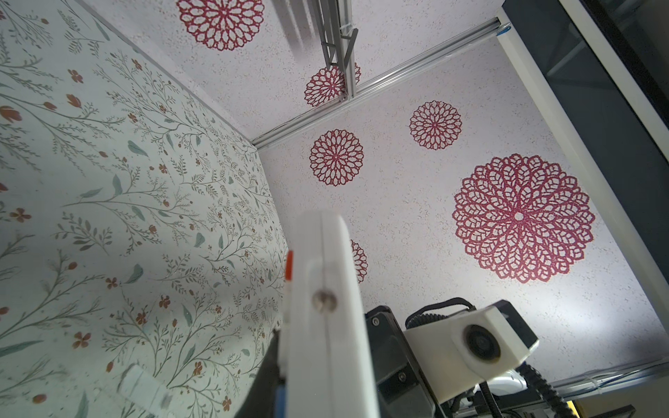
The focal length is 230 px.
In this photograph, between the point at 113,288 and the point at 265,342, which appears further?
the point at 265,342

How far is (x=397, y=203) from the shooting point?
0.825m

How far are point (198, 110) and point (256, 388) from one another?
0.636 meters

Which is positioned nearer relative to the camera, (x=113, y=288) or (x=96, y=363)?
(x=96, y=363)

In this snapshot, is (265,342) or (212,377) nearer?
(212,377)

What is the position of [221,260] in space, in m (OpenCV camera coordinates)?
(-0.179, 0.096, 0.451)

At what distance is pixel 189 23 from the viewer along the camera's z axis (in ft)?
1.571

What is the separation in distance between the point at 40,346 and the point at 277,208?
74.5cm

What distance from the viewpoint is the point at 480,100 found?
77.2 cm

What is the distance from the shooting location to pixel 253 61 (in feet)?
2.019

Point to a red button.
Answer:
(289, 266)

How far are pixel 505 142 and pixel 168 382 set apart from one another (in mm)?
985

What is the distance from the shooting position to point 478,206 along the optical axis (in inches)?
29.74

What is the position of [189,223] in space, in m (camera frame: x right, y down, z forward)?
(-0.214, 0.027, 0.401)

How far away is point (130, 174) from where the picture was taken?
0.324 m

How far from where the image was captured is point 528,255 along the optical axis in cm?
70.6

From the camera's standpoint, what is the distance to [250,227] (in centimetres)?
61.3

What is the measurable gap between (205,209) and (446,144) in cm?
76.8
